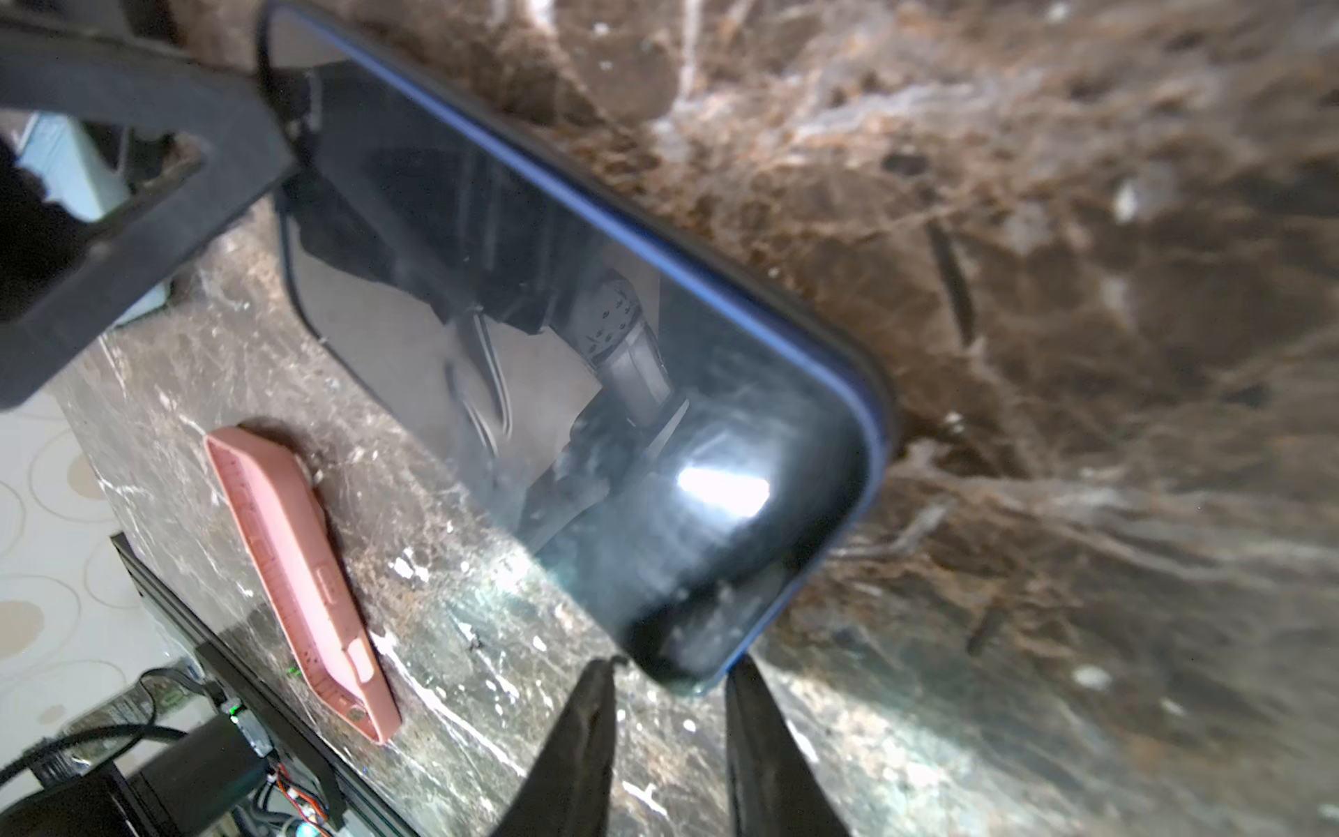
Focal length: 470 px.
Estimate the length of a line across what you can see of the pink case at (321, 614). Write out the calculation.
Actual size ≈ 15.4 cm
Opposite edges: (241, 429), (377, 742)
Size in pixels = √((377 − 241)² + (742 − 429)²) = 341 px
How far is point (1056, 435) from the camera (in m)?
0.062
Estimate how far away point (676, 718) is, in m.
0.121
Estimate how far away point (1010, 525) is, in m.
0.068
